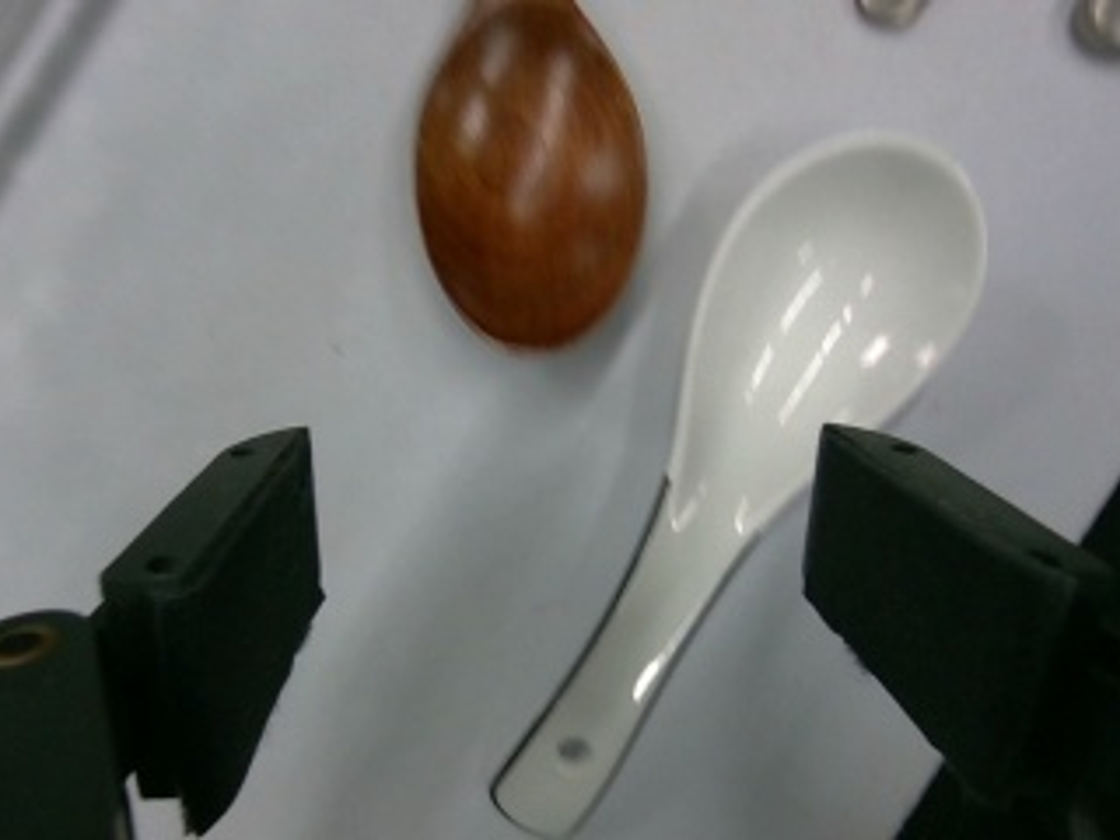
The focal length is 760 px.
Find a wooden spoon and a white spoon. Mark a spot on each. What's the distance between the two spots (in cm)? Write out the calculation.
Wooden spoon: at (533, 169), depth ≈ 12.7 cm
White spoon: at (845, 271), depth ≈ 13.9 cm
Offset in the image plane ≈ 5.9 cm
Depth offset = 13.9 - 12.7 = 1.2 cm
Distance = √(offset in the image plane² + depth offset²) = √(5.9² + 1.2²) = 6.0 cm
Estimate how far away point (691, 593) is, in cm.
13.8
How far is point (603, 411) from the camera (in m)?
0.144
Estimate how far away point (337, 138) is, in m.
0.148
